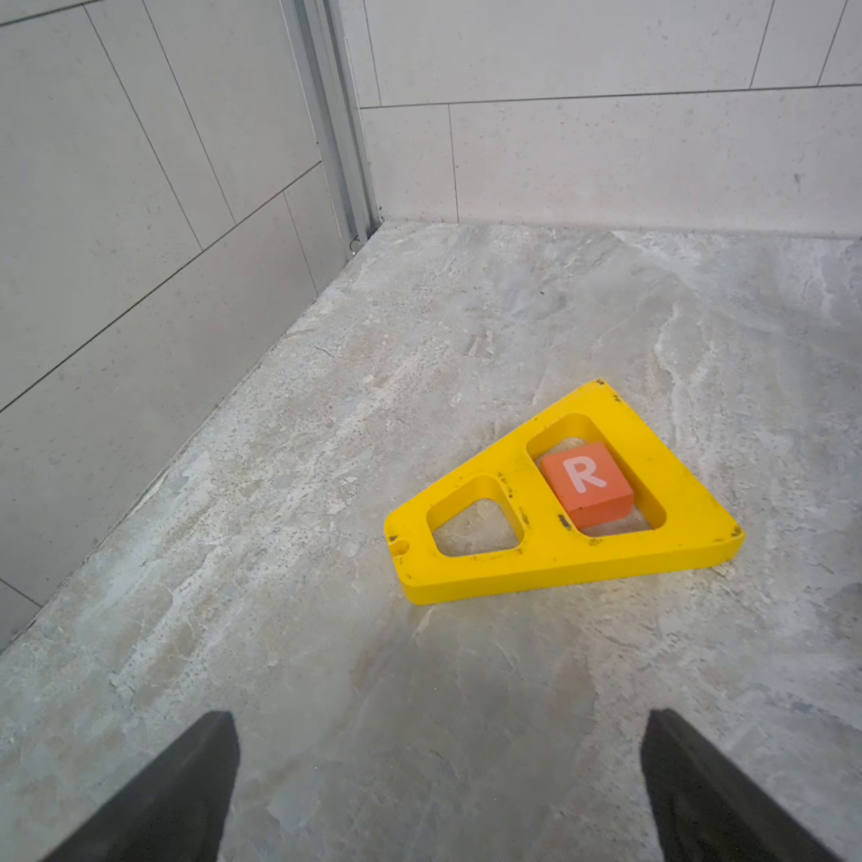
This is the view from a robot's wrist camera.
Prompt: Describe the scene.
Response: A yellow wedge-shaped frame with two openings lies on a grey, stone-look surface, with an orange block marked R in its larger opening. Pale tiled walls meet at a corner behind it. Two dark, blurry gripper fingers show at the bottom edge.

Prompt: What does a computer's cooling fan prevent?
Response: Overheating.

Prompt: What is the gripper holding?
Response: The gripper isn't holding anything.

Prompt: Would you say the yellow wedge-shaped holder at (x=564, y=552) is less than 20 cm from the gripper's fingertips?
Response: yes

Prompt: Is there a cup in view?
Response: No, there isn't.

